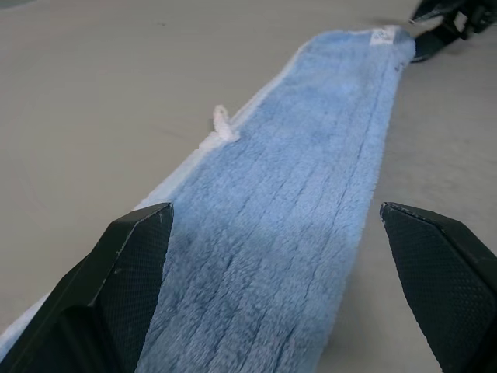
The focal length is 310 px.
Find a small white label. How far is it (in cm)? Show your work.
Location: (384, 35)
Edges: (372, 35), (394, 35)
Apparent size = 394 - 372 = 22 px
Real size ≈ 2.1 cm
Depth = focal length · real size / apparent size = 310 · 2.1 / 22 = 29.6 cm
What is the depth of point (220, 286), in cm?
11.8
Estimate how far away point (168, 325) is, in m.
0.10
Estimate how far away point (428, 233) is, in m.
0.08
